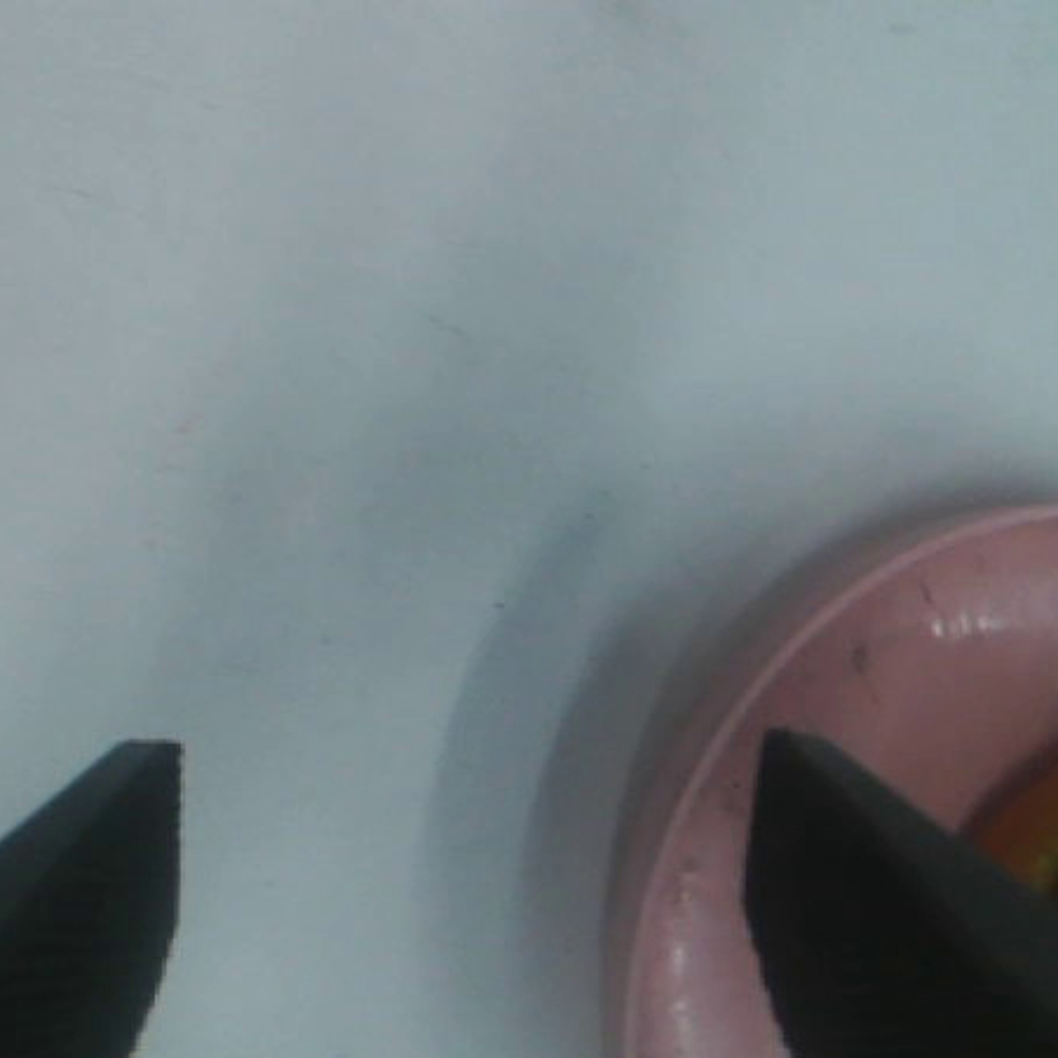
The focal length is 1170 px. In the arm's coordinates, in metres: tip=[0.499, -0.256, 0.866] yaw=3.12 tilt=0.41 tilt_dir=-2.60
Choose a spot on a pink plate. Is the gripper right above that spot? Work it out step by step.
Pink plate: at (995, 634)
Going straight down, the gripper lands at: (258, 602)
Gap right in the image ≈ 0.165 m
Gap up in the image ≈ -0.015 m
Image right, in the arm's axes = (cos(yaw), sin(yaw)) = (cos(3.12), sin(3.12)) = (-1.000, 0.022)
Image up, in the arm's axes = (-sin(yaw), cos(yaw)) = (-0.022, -1.000)
Move = gap right × image right + gap up × image up = 0.165 × (-1.000, 0.022) + (-0.015) × (-0.022, -1.000) = (-0.165, 0.019) m
New position = tip + move = (0.499, -0.256) + (-0.165, 0.019) = (0.334, -0.237) m
Distance to move = √((-0.165)² + 0.019²) = 0.166 m
Lined up (within 0.02 m)? 0.166 ≥ 0.02, so no
